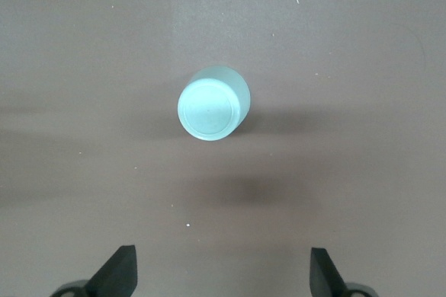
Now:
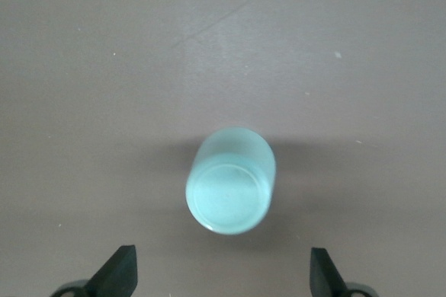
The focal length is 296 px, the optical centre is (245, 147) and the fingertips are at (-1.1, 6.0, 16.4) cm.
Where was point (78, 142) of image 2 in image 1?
[88, 84]
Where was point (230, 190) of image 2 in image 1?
[211, 107]
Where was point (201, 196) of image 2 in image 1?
[189, 111]
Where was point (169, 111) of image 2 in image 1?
[161, 54]
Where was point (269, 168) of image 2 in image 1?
[242, 93]
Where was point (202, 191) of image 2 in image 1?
[190, 108]
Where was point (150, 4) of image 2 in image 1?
out of view
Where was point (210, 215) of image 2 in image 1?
[196, 126]
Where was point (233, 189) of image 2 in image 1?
[213, 106]
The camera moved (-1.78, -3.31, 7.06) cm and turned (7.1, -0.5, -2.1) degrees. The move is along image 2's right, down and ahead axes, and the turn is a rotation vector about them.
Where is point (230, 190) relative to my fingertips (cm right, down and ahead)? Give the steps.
Match in image 1: (211, 107)
Lens distortion: small
With the camera's turn undone = (211, 107) rotated by (-7.1, 0.5, 2.1) degrees = (215, 143)
Disparity in y = 143 - 190 = -47 px
Pixels from centre = 143 - 147 = -4 px
Depth = (focal length * move down - pixels from centre * move ahead) / disparity = (296 * (-3.31) - (-4) * 7.06) / (-47) = (-979.76 - (-28.24)) / (-47) = -951.52 / (-47) = 20.2 cm
Right of the camera = (x - centre x) * depth / focal length = (230 - 245) * 20.2 / 296 = -1.0 cm
Down from the camera = (y - centre y) * depth / focal length = (190 - 147) * 20.2 / 296 = 2.9 cm
From the fingertips = (right, down, depth) - fingertips = (-1.0, 2.9, 20.2) - (-1.1, 6.0, 16.4) = (0.1, -3.1, 3.8) cm
Between the fingers? no
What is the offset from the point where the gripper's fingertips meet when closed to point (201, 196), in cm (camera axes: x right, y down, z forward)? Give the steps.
Match in image 1: (189, 111)
Lens distortion: small
With the camera's turn undone = (189, 111) rotated by (-7.1, 0.5, 2.1) degrees = (193, 146)
Disparity in y = 146 - 196 = -50 px
Pixels from centre = 146 - 147 = -1 px
Depth = (focal length * move down - pixels from centre * move ahead) / disparity = (296 * (-3.31) - (-1) * 7.06) / (-50) = (-979.76 - (-7.06)) / (-50) = -972.7 / (-50) = 19.5 cm
Right of the camera = (x - centre x) * depth / focal length = (201 - 245) * 19.5 / 296 = -2.9 cm
Down from the camera = (y - centre y) * depth / focal length = (196 - 147) * 19.5 / 296 = 3.2 cm
From the fingertips = (right, down, depth) - fingertips = (-2.9, 3.2, 19.5) - (-1.1, 6.0, 16.4) = (-1.8, -2.8, 3.1) cm
Between the fingers? no
